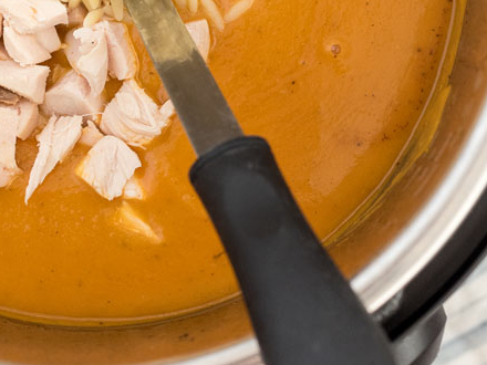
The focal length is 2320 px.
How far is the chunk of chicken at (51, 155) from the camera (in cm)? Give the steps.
Endpoints: (80, 116), (25, 200)
True span ~ 2.8 cm
Span in pixels = sqrt((80 - 25)**2 + (200 - 116)**2) = 100 px
Distance from the camera = focal length * true span / span in pixels = 2320 * 2.8 / 100 = 65.0 cm
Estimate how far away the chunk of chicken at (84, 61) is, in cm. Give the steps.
Endpoints: (86, 26), (95, 94)
True span ~ 1.9 cm
Span in pixels = sqrt((95 - 86)**2 + (94 - 26)**2) = 69 px
Distance from the camera = focal length * true span / span in pixels = 2320 * 1.9 / 69 = 63.9 cm
